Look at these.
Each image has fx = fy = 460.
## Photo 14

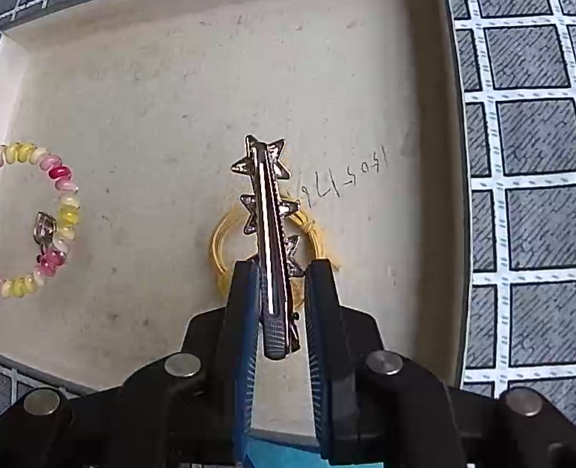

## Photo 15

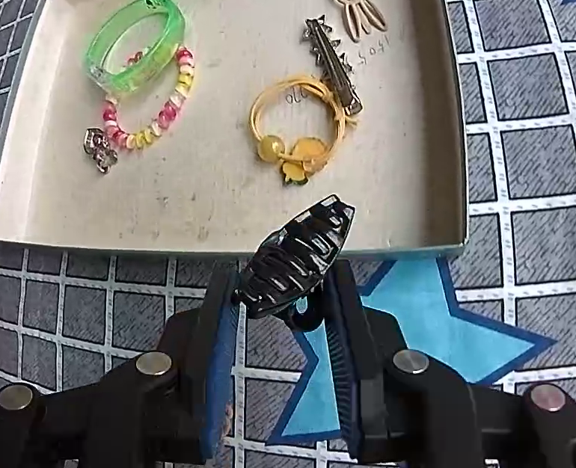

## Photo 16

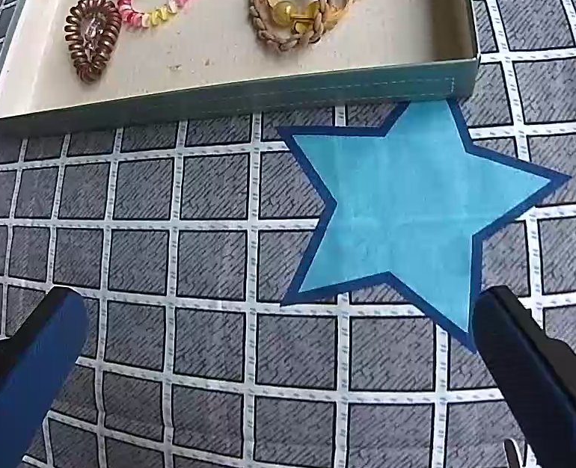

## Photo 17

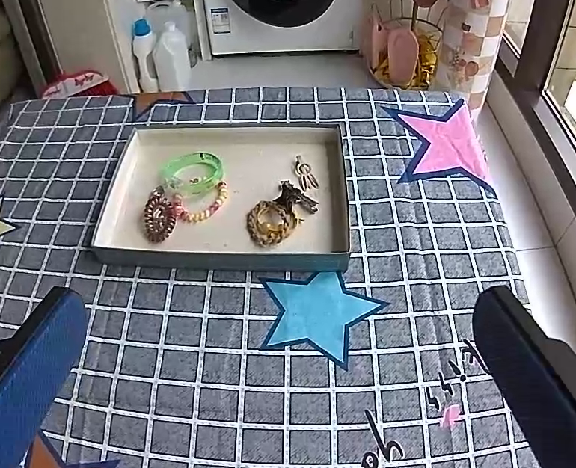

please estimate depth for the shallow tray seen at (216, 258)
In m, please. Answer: Estimated at 0.485 meters.
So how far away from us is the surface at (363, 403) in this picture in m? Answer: Close to 0.415 meters.
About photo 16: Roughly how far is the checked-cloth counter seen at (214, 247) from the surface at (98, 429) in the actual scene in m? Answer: Roughly 0.124 meters in a straight line.
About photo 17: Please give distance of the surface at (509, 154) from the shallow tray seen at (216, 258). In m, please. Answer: About 1.231 meters apart.
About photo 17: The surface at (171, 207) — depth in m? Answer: 0.551 meters.
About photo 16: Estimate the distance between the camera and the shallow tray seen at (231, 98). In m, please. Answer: Roughly 0.208 meters from the viewpoint.
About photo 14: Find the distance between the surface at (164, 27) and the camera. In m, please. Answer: Roughly 0.238 meters.
